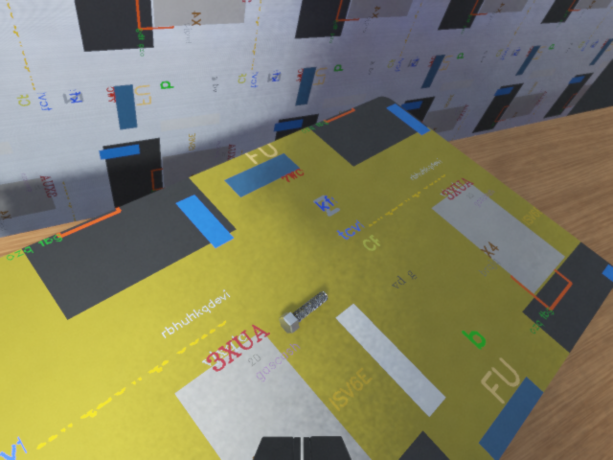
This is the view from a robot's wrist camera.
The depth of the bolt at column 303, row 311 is 37.9cm.
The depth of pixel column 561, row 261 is 50.4cm.
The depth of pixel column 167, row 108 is 77.0cm.
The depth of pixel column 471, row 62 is 107.3cm.
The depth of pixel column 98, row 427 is 30.3cm.
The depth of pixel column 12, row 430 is 29.1cm.
